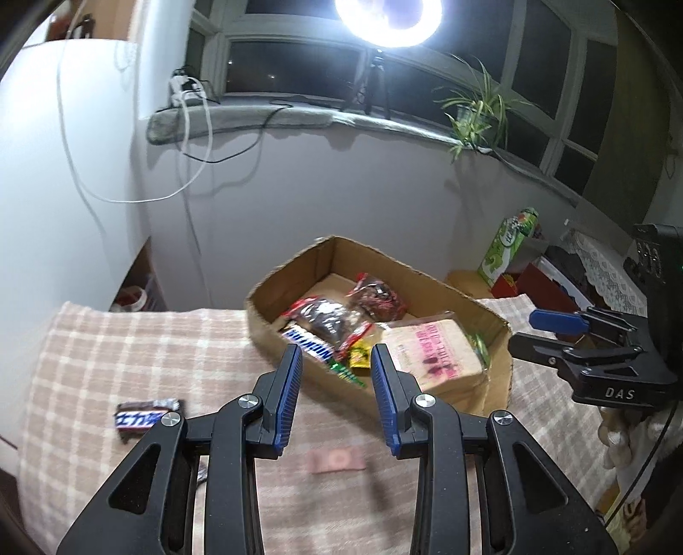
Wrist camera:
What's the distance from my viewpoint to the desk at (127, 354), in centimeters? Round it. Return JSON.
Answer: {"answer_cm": 21}
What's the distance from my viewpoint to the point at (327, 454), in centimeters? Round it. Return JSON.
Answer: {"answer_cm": 19}
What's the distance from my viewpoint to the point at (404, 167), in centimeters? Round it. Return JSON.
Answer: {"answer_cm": 60}
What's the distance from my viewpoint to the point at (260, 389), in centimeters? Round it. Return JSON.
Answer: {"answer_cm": 9}
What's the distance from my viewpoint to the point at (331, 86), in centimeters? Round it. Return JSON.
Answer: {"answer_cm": 103}
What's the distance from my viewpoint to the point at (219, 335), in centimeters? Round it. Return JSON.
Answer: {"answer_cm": 26}
